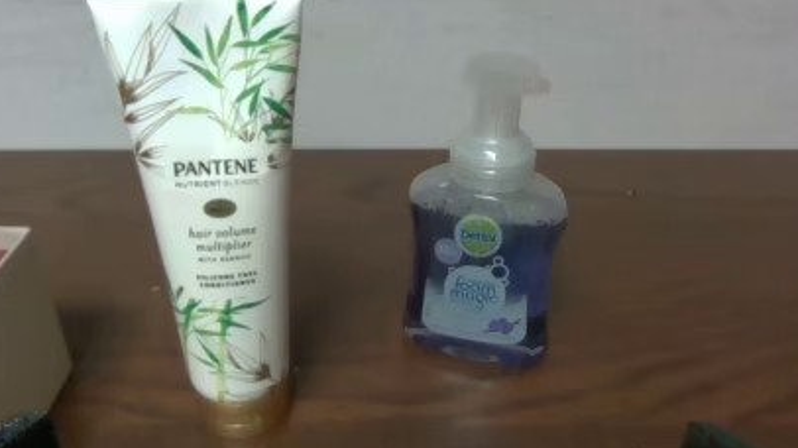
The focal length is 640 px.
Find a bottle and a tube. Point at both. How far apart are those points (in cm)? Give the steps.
Bottle: pixel (488, 207), depth ≈ 31.1 cm
Tube: pixel (195, 32), depth ≈ 22.8 cm
Gap in the image plane ≈ 13.5 cm
Depth gap = 31.1 - 22.8 = 8.3 cm
Distance = sqrt(gap in the image plane^2 + depth gap^2) = sqrt(13.5^2 + 8.3^2) = 15.8 cm
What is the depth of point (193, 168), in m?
0.24
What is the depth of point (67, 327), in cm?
38.6
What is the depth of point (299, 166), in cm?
58.2
